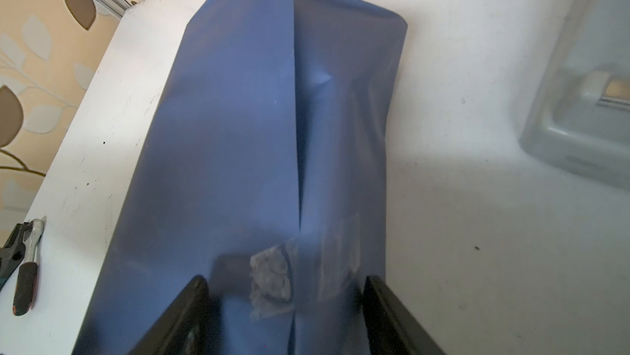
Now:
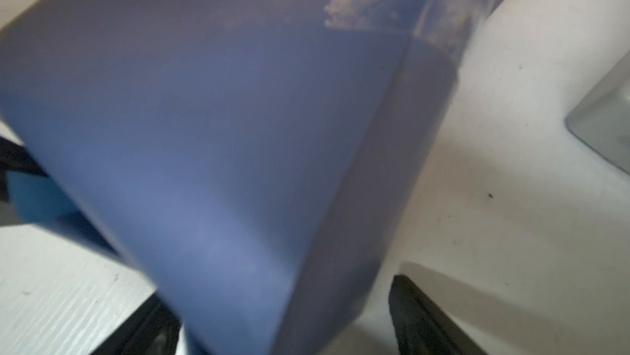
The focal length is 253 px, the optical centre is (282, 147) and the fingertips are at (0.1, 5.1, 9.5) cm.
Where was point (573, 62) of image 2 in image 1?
[508, 75]
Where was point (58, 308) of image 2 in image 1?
out of view
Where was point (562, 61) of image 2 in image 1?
[499, 77]
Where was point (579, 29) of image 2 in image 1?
[504, 36]
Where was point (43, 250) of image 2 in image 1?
out of view
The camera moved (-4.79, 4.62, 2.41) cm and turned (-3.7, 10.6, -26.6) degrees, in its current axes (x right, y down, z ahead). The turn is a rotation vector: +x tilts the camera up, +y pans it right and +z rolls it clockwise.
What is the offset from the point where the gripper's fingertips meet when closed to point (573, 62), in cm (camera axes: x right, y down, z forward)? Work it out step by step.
Match in image 1: (508, 75)
Lens distortion: small
Without the rotation = (508, 75) rotated by (3.7, -10.6, 26.6) degrees = (447, 155)
Parallax in x = 447 - 573 = -126 px
Pixels from centre = 447 - 282 = 165 px
Depth = (focal length · move right - pixels from centre · move ahead) / parallax = (253 · (-4.79) - 165 · 2.41) / (-126) = (-1211.87 - 397.65) / (-126) = -1609.52 / (-126) = 12.8 cm
Right of the camera ≈ 14.7 cm
Down from the camera ≈ -4.0 cm
Offset = (right, down, depth) - fingertips = (14.7, -4.0, 12.8) - (0.1, 5.1, 9.5) = (14.6, -9.1, 3.3) cm
Is that point where the fingertips would close? no
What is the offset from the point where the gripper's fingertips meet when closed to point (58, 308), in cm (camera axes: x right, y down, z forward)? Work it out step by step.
Match in image 1: out of view, so can't triangulate
Depth ≈ 11.8 cm
Right of the camera ≈ -10.5 cm
Down from the camera ≈ 7.0 cm
Offset = (right, down, depth) - fingertips = (-10.5, 7.0, 11.8) - (0.1, 5.1, 9.5) = (-10.6, 1.9, 2.3) cm
Is that point where the fingertips would close? no
